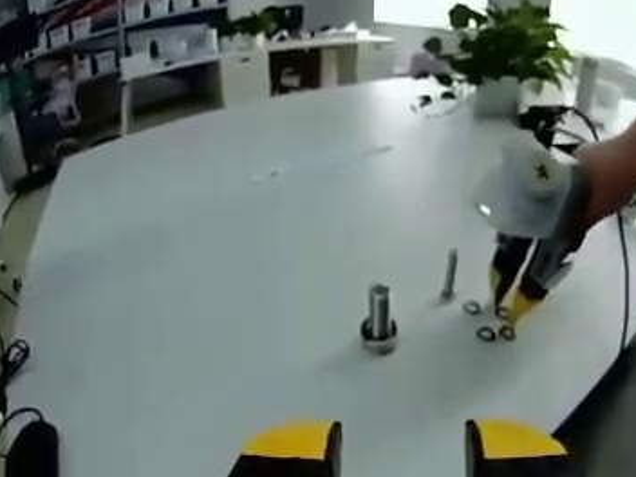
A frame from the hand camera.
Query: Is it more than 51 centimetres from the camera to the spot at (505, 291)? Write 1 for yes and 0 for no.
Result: 0
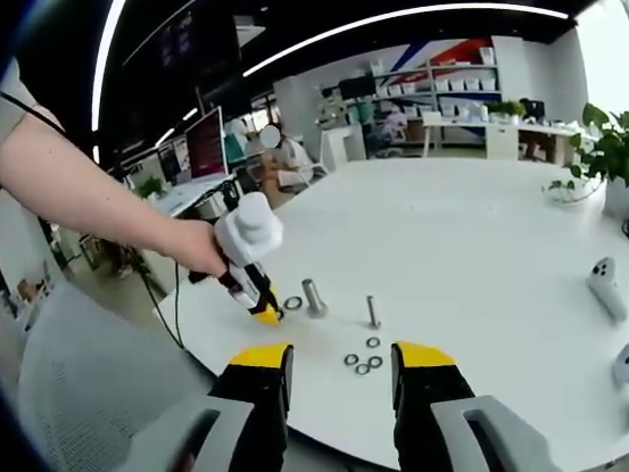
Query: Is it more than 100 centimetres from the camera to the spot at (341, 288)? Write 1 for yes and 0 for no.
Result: 0
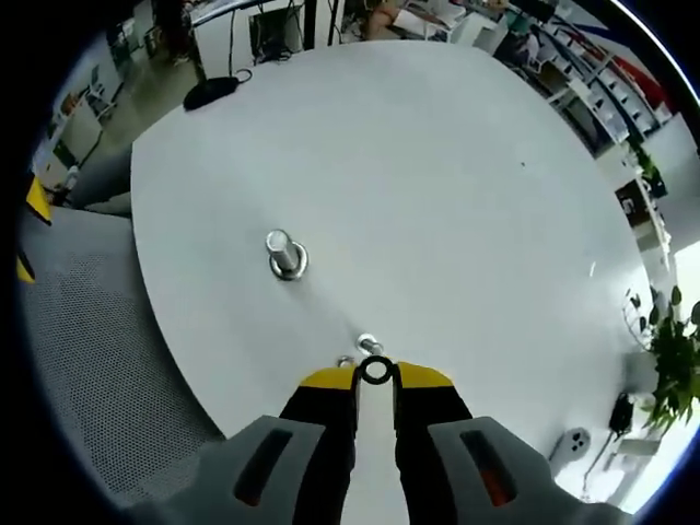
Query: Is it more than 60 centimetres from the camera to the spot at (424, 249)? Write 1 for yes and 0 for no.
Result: 0
